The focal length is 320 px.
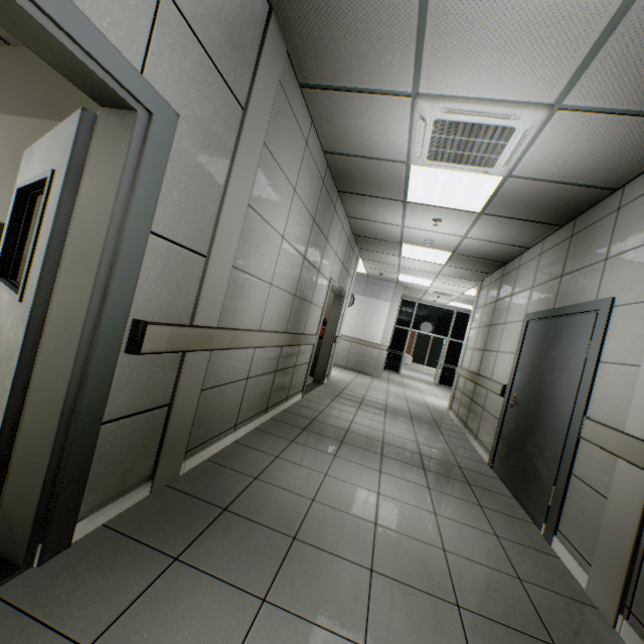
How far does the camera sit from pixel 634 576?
6.36 feet

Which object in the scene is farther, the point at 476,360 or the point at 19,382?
the point at 476,360

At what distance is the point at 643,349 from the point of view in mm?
2303

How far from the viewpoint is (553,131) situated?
2.55 meters

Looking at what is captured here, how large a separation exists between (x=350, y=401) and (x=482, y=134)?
485 cm

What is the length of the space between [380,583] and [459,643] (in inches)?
17.2

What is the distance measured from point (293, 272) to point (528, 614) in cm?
335

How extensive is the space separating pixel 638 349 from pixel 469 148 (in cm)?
211

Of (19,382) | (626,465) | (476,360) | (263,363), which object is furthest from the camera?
(476,360)

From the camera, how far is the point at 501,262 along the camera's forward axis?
6059 mm

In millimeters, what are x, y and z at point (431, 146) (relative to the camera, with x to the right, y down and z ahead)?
(1030, -1656, 3037)

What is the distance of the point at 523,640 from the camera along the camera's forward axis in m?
1.70

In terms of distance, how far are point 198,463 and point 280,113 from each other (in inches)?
115

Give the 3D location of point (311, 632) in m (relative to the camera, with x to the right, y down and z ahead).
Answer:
(-0.05, 1.40, 1.46)

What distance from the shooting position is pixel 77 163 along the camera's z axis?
1480mm

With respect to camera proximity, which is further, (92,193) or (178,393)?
(178,393)

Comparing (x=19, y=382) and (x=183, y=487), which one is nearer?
(x=19, y=382)

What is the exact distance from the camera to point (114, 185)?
1.40 m

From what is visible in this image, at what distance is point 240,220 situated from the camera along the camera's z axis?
2367mm

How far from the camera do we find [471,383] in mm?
6465

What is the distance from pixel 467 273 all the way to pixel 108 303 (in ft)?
24.3

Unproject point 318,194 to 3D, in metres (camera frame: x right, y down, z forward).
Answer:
(-0.04, -1.57, 3.97)

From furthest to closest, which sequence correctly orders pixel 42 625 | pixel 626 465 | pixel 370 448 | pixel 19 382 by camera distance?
pixel 370 448, pixel 626 465, pixel 19 382, pixel 42 625
